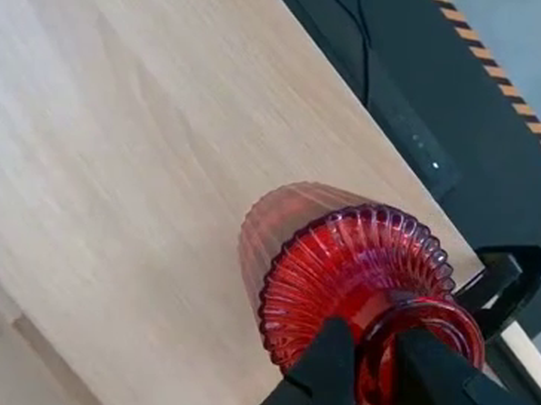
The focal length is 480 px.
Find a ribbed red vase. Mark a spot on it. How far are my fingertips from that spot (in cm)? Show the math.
Where the fingertips would meet: pixel (368, 337), depth ≈ 10.9 cm
Ribbed red vase: pixel (344, 260), depth ≈ 12.4 cm
Forward = object depth - fingertip depth = 12.4 - 10.9 = 1.5 cm
Right of the fingertips ≈ -0.5 cm
Down from the fingertips ≈ -1.7 cm
Distance = √(forward² + right² + down²) = √(1.5² + (-0.5)² + (-1.7)²) = 2.3 cm
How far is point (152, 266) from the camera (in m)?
0.24
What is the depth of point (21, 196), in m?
0.23
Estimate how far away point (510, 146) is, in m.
1.31
